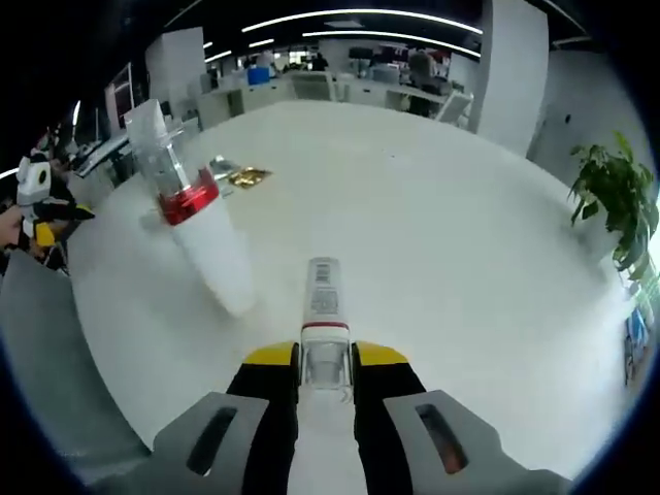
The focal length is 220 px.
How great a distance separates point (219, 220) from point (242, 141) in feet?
1.64

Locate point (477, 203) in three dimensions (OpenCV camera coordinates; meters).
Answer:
(0.270, -0.080, 0.316)

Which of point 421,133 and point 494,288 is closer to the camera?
point 494,288

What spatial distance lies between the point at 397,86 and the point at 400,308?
3056 millimetres

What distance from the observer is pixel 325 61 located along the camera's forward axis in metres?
3.69

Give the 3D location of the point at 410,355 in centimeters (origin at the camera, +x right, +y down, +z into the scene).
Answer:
(7.3, 9.2, 16.3)

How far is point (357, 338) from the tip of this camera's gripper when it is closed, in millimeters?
55

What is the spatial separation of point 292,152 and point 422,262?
353 mm

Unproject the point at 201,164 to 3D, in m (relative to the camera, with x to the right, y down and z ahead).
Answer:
(-0.072, -0.049, 0.105)

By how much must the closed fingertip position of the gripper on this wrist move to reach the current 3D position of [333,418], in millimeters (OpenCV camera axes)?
(-6, 74, 2)

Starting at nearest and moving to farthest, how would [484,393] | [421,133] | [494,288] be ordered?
[484,393]
[494,288]
[421,133]

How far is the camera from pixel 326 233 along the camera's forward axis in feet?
0.86

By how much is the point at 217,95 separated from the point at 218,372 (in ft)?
12.79

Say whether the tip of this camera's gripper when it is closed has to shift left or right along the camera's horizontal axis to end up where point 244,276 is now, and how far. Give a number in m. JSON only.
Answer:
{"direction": "left", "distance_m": 0.076}

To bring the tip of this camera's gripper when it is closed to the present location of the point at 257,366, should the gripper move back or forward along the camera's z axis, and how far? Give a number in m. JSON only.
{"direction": "back", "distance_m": 0.050}

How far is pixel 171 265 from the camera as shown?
0.23m

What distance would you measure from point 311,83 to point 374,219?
1899mm

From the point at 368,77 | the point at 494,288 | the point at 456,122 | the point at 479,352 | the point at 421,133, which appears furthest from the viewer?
the point at 368,77

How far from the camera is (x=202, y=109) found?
106.02 inches

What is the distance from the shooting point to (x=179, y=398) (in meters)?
0.13

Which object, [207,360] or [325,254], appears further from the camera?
[325,254]

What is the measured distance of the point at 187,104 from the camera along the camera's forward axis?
272.5 centimetres

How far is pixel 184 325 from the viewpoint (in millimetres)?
178

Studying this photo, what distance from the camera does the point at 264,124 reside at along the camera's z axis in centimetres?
62.7

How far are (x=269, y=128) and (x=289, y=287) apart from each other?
0.56 m

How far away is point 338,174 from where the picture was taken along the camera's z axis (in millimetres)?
360

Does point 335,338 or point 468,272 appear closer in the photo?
point 335,338
